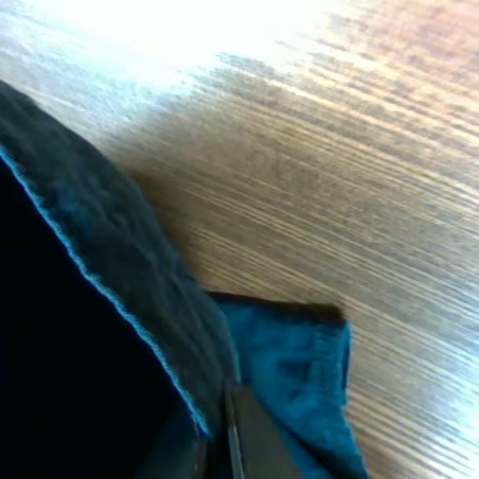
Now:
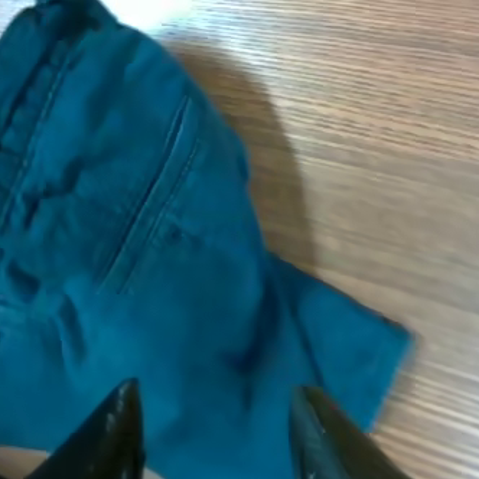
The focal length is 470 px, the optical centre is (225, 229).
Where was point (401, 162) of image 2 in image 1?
[469, 161]
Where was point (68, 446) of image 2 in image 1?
on the gripper
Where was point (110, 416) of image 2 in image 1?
on the gripper
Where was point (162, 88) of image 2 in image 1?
moved
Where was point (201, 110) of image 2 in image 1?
moved
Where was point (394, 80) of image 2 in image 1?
out of view
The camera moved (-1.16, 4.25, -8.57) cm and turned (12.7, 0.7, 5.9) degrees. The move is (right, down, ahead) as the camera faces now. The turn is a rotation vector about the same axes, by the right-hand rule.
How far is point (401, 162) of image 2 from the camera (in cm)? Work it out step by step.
Match in image 1: (469, 161)
Lens distortion: small
Without the rotation = (469, 161) rotated by (-12.7, -0.7, -5.9) degrees = (456, 242)
Parallax in y = 242 − 162 = 80 px
Pixels from centre = 242 − 229 = 13 px
Depth = (focal length × move down − pixels from centre × move ahead) / parallax = (470 × 4.25 − 13 × (-8.57)) / 80 = (1997.5 − (-111.41)) / 80 = 2108.91 / 80 = 26.4 cm
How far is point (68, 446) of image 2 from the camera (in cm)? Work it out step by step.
Match in image 1: it moves with the camera, so can't triangulate
Depth ≈ 6.5 cm
